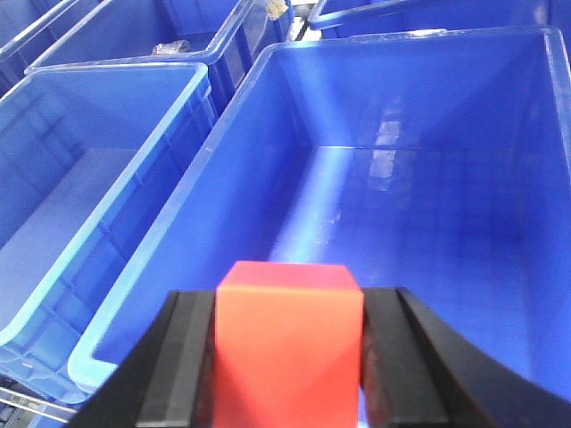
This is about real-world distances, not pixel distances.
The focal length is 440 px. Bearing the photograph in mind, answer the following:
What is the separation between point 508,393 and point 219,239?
1.395 ft

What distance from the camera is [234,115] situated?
50.6cm

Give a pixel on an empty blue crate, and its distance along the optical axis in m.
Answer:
[500, 267], 0.470 m

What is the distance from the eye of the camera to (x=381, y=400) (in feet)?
0.263

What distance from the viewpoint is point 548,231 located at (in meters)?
0.400

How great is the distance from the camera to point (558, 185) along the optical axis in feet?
1.241

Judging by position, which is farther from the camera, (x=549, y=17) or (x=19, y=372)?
(x=549, y=17)

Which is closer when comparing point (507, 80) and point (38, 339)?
point (38, 339)

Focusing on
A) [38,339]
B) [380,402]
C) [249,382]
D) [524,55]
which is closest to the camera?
[380,402]

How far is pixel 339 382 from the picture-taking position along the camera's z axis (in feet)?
0.343

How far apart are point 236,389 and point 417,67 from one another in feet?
1.730

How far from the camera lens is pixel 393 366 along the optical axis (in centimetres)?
8.2

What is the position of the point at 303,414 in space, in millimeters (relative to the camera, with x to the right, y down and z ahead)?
(5, 51, 106)

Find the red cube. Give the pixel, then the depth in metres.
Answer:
[289, 343], 0.101 metres

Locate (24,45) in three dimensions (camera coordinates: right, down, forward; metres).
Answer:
(-0.496, -0.295, 0.847)

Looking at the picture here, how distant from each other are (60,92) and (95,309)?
1.452 ft

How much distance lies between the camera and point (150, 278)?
376mm

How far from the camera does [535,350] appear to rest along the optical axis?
1.291ft

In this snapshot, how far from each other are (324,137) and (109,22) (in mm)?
548
